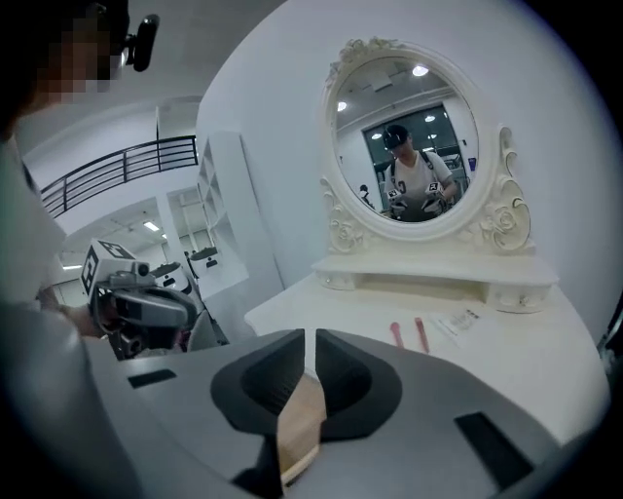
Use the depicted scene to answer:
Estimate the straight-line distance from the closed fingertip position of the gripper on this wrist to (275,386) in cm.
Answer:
4.5

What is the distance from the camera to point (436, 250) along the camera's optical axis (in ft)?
1.144

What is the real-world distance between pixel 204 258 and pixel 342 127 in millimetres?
2271

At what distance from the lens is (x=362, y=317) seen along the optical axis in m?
0.363

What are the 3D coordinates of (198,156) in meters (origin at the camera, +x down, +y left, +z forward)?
(-2.077, 2.252, 2.243)

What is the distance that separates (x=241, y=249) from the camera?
1.010m

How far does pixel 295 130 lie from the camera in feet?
1.925

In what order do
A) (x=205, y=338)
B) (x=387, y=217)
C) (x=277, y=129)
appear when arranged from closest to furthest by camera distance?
(x=387, y=217), (x=205, y=338), (x=277, y=129)

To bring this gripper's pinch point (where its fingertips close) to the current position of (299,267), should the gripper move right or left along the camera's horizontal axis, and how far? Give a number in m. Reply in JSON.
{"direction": "left", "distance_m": 0.050}

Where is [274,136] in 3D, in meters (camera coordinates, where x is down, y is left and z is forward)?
(-0.696, 0.190, 0.698)

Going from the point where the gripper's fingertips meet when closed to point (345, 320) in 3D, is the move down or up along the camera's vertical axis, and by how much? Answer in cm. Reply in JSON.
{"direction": "down", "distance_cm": 11.5}

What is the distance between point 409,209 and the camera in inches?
15.67

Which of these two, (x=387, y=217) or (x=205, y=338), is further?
(x=205, y=338)

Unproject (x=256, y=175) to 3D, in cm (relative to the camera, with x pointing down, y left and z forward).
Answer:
(-60.2, 37.9, 97.0)

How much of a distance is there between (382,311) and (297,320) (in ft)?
0.810

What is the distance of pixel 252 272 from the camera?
1.068m

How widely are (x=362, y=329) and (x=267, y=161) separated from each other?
1020mm

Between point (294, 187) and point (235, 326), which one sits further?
point (235, 326)

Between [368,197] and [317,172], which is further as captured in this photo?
[317,172]

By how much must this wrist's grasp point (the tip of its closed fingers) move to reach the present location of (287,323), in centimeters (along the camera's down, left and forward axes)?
(14.7, 5.5, 31.9)

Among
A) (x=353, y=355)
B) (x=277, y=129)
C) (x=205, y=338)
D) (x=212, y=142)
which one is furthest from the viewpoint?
(x=212, y=142)

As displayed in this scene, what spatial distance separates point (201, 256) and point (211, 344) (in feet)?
5.997

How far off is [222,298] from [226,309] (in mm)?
83

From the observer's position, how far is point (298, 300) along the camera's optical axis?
54.3cm

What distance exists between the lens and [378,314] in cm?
35.3

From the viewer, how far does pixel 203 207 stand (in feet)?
4.790

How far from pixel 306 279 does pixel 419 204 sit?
55.9 cm
